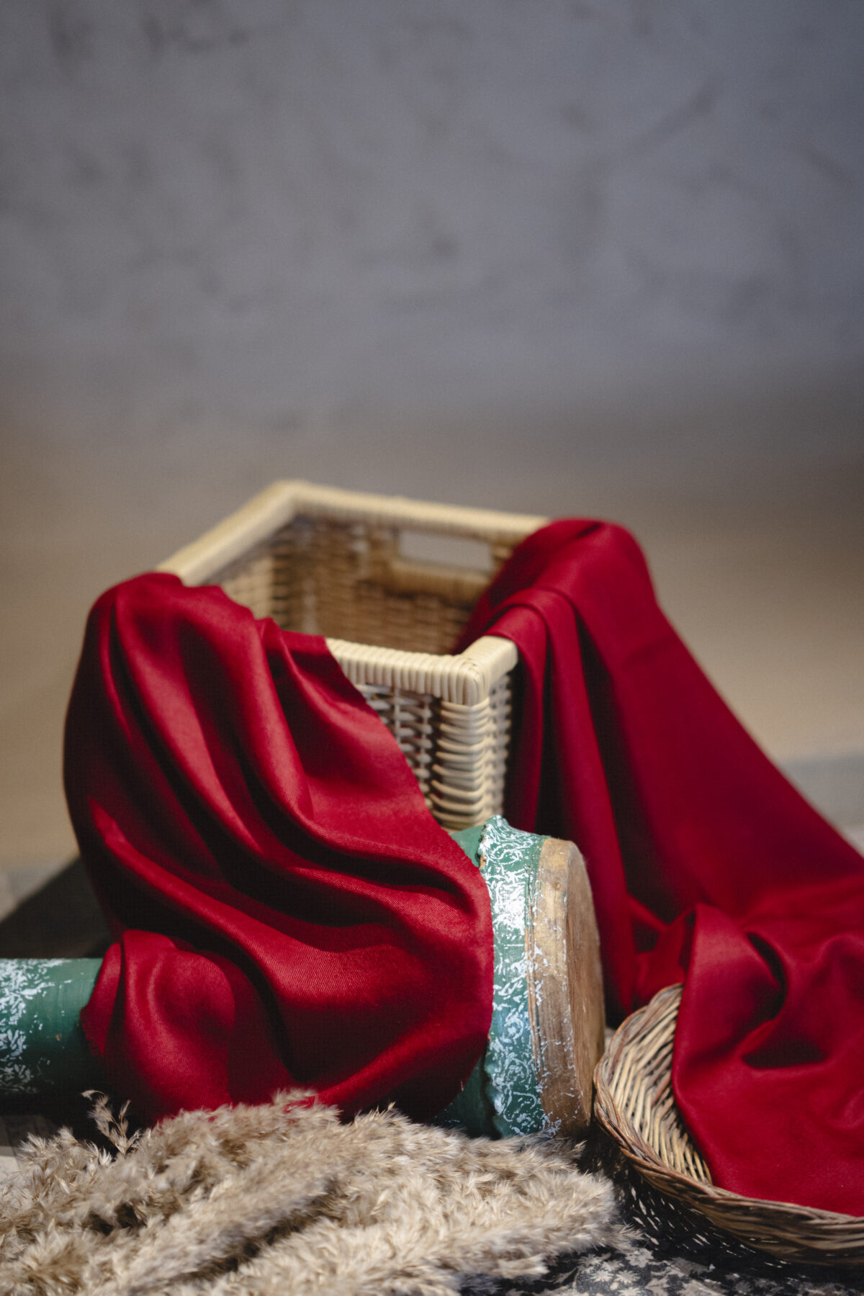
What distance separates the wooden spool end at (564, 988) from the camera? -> Roughly 107.4 cm.
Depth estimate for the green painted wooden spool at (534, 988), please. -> Roughly 107.4 cm.
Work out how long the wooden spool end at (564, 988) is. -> Roughly 16.6 cm.
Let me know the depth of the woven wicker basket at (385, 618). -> Roughly 152.6 cm.
